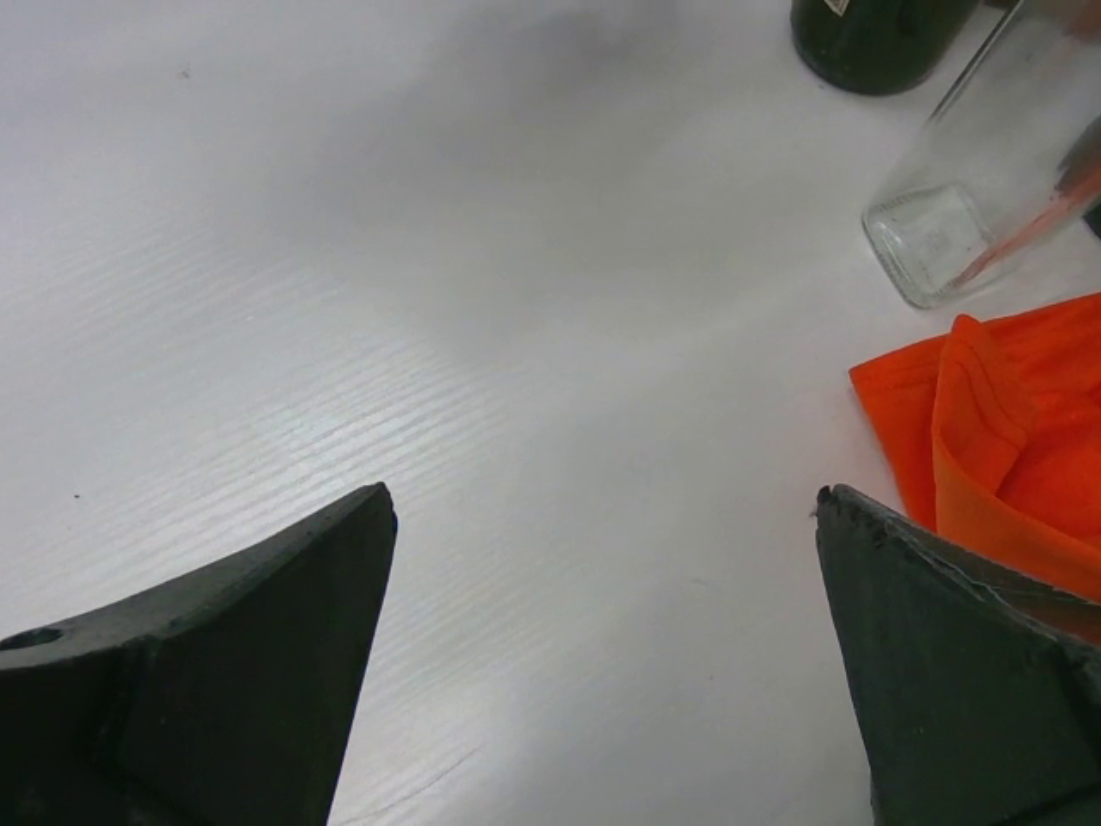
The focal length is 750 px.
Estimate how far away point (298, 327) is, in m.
0.287
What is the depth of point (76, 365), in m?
0.278
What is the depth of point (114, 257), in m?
0.290
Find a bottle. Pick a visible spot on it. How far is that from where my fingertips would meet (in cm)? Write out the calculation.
Where the fingertips would meet: at (602, 499), depth ≈ 15.0 cm
Bottle: at (869, 42), depth ≈ 30.3 cm
Ahead = object depth - fingertip depth = 30.3 - 15.0 = 15.3 cm
Right of the fingertips ≈ 10.8 cm
Down from the fingertips ≈ -17.0 cm
Straight-line distance = √(ahead² + right² + down²) = √(15.3² + 10.8² + (-17.0)²) = 25.3 cm
